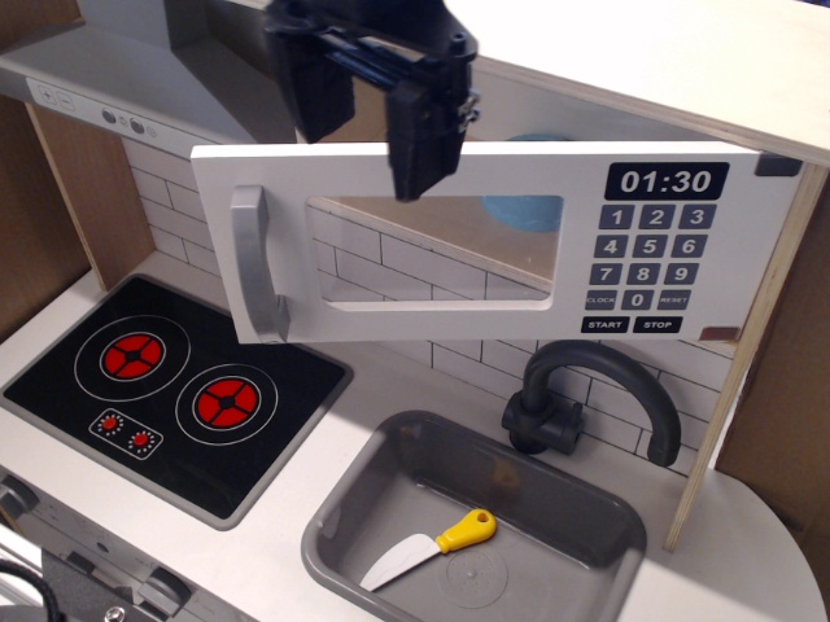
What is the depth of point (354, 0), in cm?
24.5
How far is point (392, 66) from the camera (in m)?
0.266
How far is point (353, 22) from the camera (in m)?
0.251
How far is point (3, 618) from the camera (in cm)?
26.1
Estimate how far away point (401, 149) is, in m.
0.269
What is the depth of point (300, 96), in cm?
30.2
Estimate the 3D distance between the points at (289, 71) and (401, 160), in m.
0.059
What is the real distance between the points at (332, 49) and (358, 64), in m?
0.014
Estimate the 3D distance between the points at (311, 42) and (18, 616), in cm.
22.2
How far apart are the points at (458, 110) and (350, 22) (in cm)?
4.5
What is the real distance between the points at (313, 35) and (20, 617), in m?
0.224
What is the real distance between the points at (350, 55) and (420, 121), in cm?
4.2
